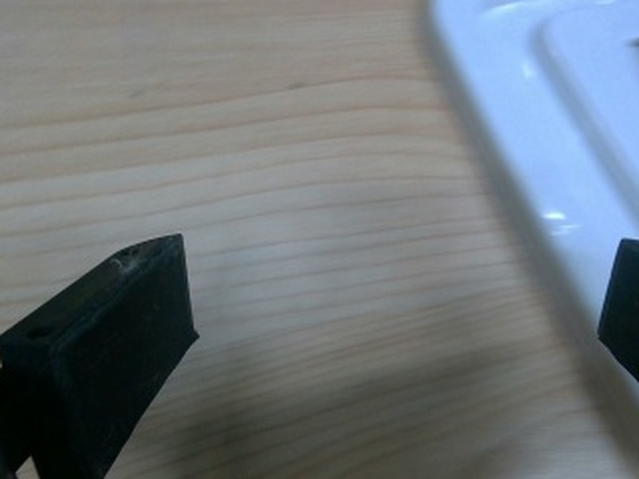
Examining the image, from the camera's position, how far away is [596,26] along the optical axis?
0.17 meters

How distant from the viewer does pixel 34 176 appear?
5.52 inches

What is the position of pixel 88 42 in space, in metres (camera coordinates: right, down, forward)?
(-0.083, -0.071, 0.164)

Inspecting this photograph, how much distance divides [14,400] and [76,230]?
84mm

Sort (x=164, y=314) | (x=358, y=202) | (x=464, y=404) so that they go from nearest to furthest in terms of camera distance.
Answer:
(x=164, y=314), (x=464, y=404), (x=358, y=202)

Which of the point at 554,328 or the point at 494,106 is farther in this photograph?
the point at 494,106

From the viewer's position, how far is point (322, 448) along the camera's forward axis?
0.11 meters

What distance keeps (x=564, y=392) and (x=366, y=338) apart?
5.5cm

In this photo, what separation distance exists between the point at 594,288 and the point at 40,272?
0.522 feet

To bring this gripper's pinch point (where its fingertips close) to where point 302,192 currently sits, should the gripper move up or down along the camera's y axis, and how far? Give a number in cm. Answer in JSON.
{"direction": "up", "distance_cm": 2.2}

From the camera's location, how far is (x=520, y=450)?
0.344 ft

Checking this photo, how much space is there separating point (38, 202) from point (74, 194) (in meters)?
0.01

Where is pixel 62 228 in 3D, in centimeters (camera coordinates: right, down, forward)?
(-7.5, -0.3, 13.3)

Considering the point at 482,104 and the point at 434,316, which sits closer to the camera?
the point at 434,316

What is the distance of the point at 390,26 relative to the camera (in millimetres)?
167

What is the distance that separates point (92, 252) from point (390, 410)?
0.09 meters

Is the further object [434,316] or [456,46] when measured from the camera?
[456,46]

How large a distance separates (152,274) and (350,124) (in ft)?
0.30

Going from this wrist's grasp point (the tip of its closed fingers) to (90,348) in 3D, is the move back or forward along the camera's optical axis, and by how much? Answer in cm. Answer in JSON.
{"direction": "back", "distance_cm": 4.9}

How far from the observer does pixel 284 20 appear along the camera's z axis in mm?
168

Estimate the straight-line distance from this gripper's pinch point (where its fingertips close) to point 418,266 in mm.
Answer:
17

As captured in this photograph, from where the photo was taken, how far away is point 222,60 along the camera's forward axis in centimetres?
16.0

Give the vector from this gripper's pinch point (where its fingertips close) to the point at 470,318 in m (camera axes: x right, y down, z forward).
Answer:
(0.023, 0.015, 0.007)

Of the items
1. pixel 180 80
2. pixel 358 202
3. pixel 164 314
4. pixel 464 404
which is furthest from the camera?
pixel 180 80

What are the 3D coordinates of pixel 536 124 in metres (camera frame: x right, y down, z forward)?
(0.076, -0.040, 0.146)

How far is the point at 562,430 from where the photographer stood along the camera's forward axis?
0.11 m

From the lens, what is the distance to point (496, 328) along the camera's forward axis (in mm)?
118
